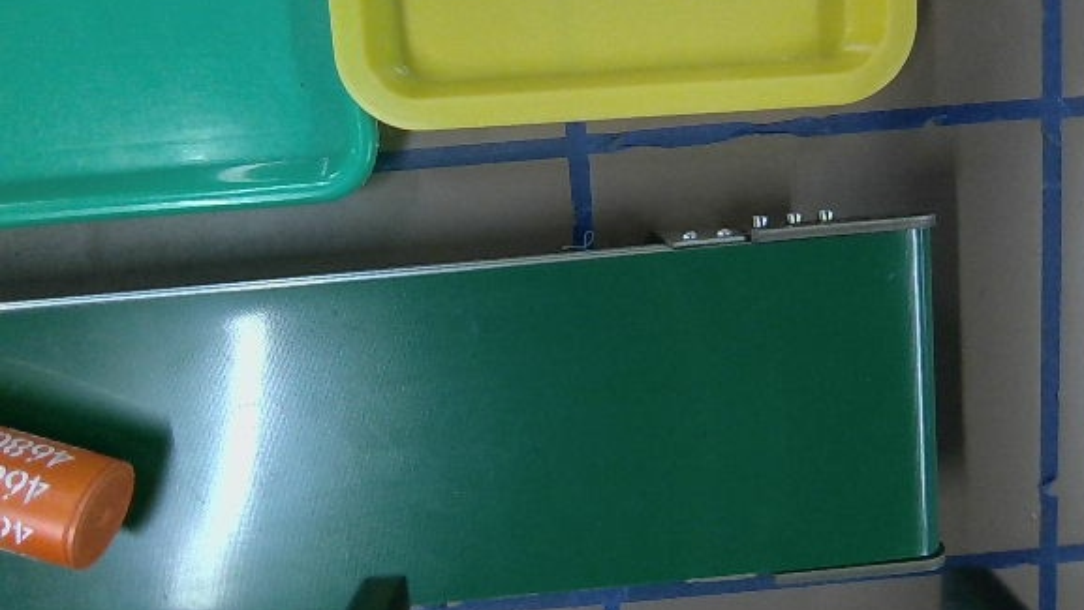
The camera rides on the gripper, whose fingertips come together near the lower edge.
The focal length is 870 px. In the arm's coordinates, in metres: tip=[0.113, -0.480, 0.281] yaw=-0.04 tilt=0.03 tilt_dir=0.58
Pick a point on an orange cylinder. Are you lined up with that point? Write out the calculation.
Orange cylinder: at (64, 492)
Spot straight below the gripper: (621, 363)
Error right in the image ≈ -0.230 m
Error up in the image ≈ -0.042 m
Image right, in the arm's axes = (cos(yaw), sin(yaw)) = (cos(-0.04), sin(-0.04)) = (0.999, -0.040)
Image up, in the arm's axes = (-sin(yaw), cos(yaw)) = (0.040, 0.999)
Move = error right × image right + error up × image up = -0.230 × (0.999, -0.040) + (-0.042) × (0.040, 0.999) = (-0.231, -0.033) m
New position = tip + move = (0.113, -0.480) + (-0.231, -0.033) = (-0.118, -0.513) m
Length of the move = √((-0.231)² + (-0.033)²) = 0.233 m
Lined up (within 0.02 m)? 0.233 ≥ 0.02, so no
